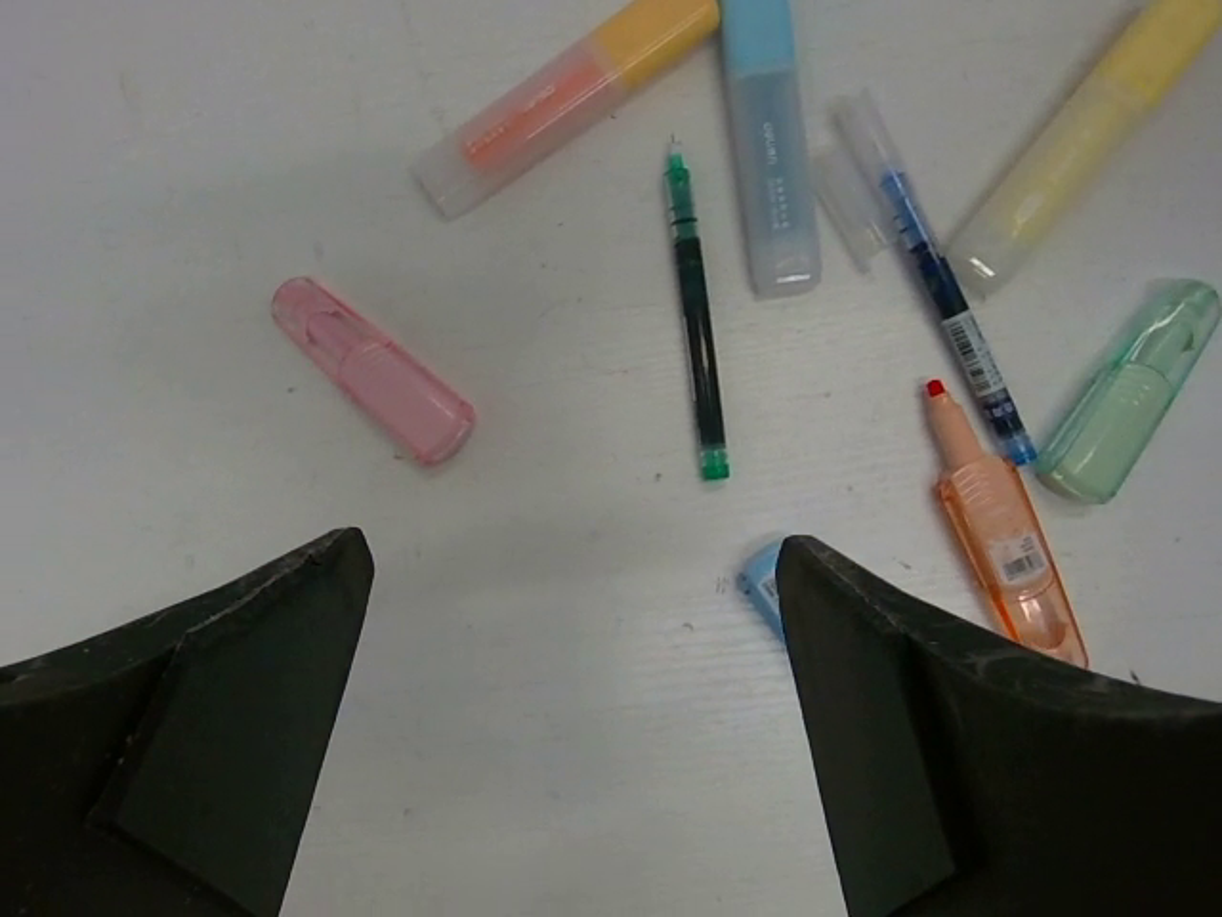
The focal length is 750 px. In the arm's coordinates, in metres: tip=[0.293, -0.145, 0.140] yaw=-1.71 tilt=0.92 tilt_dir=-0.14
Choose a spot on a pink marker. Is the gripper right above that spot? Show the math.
Pink marker: pixel (417, 409)
Spot straight below the gripper: (585, 525)
Offset right in the image ≈ -0.058 m
Offset up in the image ≈ 0.041 m
Image right, in the arm's axes = (cos(yaw), sin(yaw)) = (cos(-1.71), sin(-1.71)) = (-0.139, -0.990)
Image up, in the arm's axes = (-sin(yaw), cos(yaw)) = (0.990, -0.139)
Move = offset right × image right + offset up × image up = -0.058 × (-0.139, -0.990) + 0.041 × (0.990, -0.139) = (0.049, 0.052) m
Target = tip + move = (0.293, -0.145) + (0.049, 0.052) = (0.342, -0.093) m
Distance to move = √(0.049² + 0.052²) = 0.071 m
Lined up (within 0.02 m)? 0.071 ≥ 0.02, so no
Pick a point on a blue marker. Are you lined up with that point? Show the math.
Blue marker: pixel (757, 71)
Spot straight below the gripper: (585, 525)
Offset right in the image ≈ 0.060 m
Offset up in the image ≈ 0.156 m
Image right, in the arm's axes = (cos(yaw), sin(yaw)) = (cos(-1.71), sin(-1.71)) = (-0.139, -0.990)
Image up, in the arm's axes = (-sin(yaw), cos(yaw)) = (0.990, -0.139)
Move = offset right × image right + offset up × image up = 0.060 × (-0.139, -0.990) + 0.156 × (0.990, -0.139) = (0.146, -0.081) m
Target = tip + move = (0.293, -0.145) + (0.146, -0.081) = (0.439, -0.226) m
Distance to move = √(0.146² + (-0.081)²) = 0.167 m
Lined up (within 0.02 m)? 0.167 ≥ 0.02, so no
